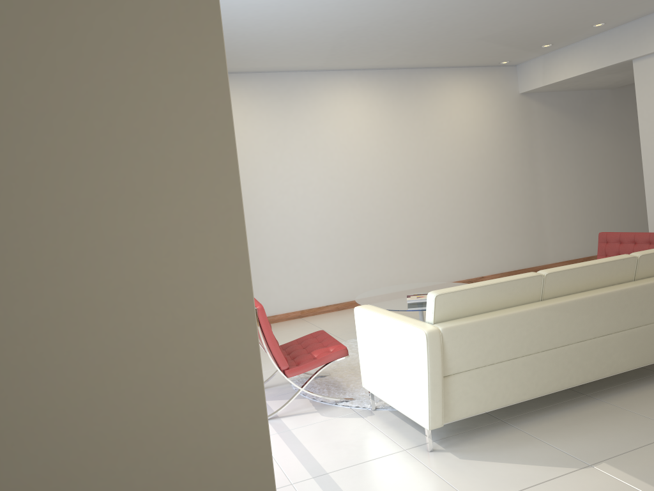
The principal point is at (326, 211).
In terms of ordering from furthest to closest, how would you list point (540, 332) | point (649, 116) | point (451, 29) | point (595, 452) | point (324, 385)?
1. point (649, 116)
2. point (451, 29)
3. point (324, 385)
4. point (540, 332)
5. point (595, 452)

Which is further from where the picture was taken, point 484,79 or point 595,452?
point 484,79

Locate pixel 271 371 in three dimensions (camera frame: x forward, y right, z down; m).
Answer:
(5.16, -0.50, 1.45)

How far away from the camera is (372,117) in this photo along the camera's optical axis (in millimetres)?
7750

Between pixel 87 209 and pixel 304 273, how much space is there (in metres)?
6.35

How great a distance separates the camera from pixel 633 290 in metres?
3.63

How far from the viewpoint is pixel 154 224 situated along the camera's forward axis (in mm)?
1112

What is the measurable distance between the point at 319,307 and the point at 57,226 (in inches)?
256

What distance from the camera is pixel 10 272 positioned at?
3.35ft

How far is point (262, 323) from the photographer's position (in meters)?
4.00

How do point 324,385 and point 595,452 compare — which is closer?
point 595,452

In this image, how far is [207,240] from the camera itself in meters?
1.15

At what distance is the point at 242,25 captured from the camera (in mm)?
5255

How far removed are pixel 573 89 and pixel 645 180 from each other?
8.07 ft

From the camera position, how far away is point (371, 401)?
3963mm

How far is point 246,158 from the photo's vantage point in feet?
23.3

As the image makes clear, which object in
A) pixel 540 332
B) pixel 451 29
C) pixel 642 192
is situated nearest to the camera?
pixel 540 332

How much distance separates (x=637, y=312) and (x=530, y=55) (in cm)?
531

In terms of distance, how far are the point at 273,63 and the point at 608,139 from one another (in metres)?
5.84

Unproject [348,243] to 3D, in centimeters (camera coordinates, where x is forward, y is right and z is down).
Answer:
(759, 29, 42)

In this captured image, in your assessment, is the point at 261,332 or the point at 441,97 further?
the point at 441,97

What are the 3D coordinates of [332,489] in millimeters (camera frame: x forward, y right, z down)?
(2964, 28, 1452)

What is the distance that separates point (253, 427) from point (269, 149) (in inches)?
244
